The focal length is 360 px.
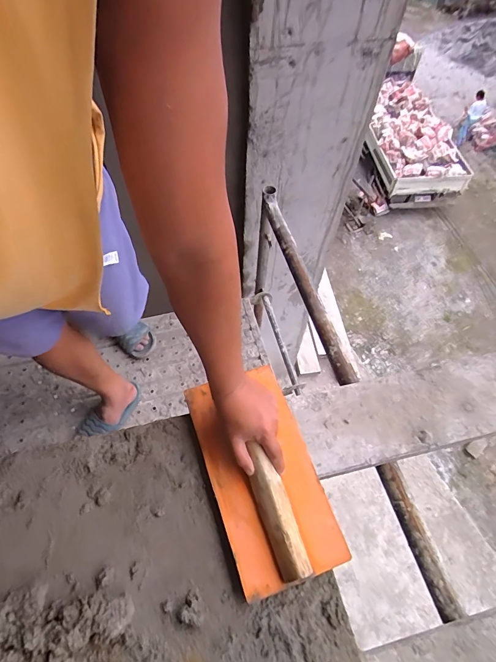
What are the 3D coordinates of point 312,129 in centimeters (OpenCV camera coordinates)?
(18.7, -58.3, 103.7)

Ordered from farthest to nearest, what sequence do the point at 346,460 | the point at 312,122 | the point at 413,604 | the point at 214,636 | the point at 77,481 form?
the point at 413,604
the point at 312,122
the point at 346,460
the point at 77,481
the point at 214,636

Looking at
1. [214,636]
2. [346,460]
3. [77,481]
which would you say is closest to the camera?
[214,636]

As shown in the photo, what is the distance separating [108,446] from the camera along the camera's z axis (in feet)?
1.96

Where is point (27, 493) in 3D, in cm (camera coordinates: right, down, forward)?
(-34.2, 25.2, 55.4)

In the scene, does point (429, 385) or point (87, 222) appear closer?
point (87, 222)

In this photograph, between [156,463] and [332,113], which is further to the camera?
[332,113]

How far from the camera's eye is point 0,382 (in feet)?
3.76

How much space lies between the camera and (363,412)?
672 millimetres

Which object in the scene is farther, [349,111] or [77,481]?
[349,111]

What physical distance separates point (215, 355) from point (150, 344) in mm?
829

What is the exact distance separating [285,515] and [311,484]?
0.221 feet

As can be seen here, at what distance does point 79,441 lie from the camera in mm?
601

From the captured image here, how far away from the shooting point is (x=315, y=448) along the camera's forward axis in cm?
64.1

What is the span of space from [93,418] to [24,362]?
1.171ft

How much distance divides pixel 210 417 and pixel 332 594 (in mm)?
309

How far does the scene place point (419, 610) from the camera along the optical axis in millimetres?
1803

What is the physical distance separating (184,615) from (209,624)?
0.04 metres

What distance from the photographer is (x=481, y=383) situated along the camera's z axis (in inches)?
27.93

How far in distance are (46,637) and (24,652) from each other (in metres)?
0.04

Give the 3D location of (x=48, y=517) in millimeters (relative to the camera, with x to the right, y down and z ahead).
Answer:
(-303, 282, 543)

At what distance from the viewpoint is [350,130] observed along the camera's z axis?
1101 millimetres

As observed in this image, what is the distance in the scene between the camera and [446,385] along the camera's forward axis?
0.72m
